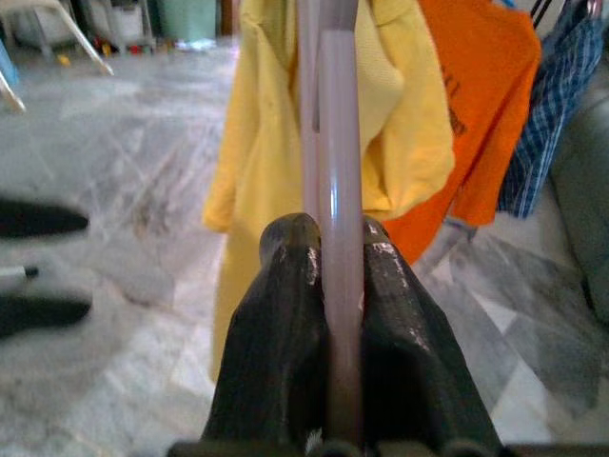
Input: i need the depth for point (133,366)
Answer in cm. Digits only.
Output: 86.1
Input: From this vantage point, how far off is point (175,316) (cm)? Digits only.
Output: 96.1
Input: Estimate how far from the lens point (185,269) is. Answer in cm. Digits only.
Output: 106.8
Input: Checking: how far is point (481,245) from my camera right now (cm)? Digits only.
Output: 130.7
